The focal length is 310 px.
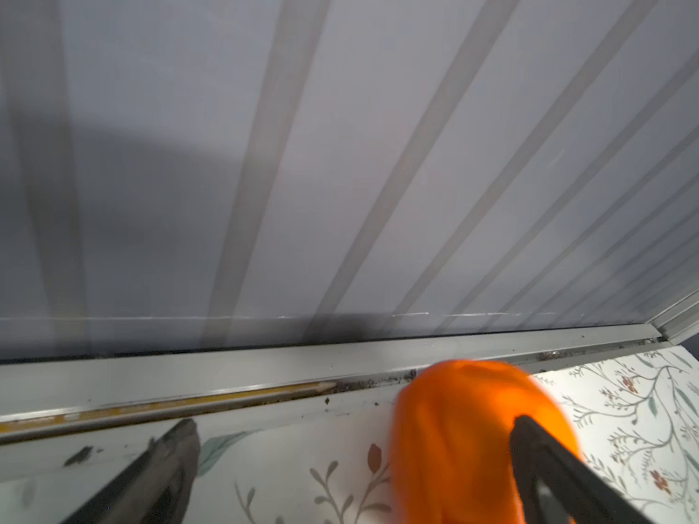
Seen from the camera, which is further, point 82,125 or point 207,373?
point 207,373

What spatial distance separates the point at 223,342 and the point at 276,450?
2.49 inches

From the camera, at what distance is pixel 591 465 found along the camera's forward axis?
0.203 meters

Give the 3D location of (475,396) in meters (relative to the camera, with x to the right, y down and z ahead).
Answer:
(0.045, 0.045, 0.112)

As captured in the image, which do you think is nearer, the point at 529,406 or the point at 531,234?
the point at 529,406

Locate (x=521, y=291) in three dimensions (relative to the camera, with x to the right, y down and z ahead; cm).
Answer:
(14.0, 2.2, 25.4)

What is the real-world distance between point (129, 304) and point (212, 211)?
0.188 ft

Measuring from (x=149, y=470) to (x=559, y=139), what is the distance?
7.50 inches

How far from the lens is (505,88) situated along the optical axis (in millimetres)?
117

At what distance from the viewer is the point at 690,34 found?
4.98 inches

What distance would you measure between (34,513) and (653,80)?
10.77 inches

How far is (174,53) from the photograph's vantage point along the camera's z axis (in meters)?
0.081

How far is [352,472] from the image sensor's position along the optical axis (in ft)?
0.454

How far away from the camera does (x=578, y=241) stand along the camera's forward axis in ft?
0.729

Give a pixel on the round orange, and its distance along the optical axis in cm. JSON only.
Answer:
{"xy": [453, 436], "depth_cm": 10.8}

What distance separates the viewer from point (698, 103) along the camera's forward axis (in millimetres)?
159

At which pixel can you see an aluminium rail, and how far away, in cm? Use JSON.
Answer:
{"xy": [243, 378], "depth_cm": 16.4}

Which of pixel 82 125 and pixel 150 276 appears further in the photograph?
pixel 150 276

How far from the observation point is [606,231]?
227 mm
